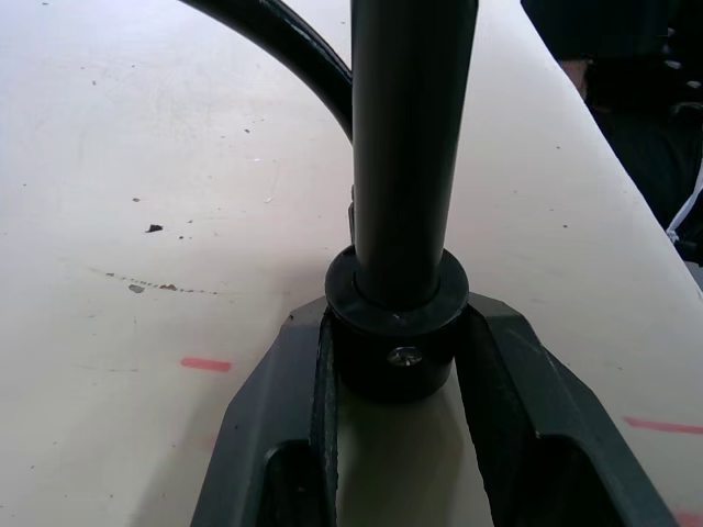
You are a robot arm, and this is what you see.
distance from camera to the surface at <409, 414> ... 93 mm
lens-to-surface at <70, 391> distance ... 94 mm
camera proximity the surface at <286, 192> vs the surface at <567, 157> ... The surface at <286, 192>
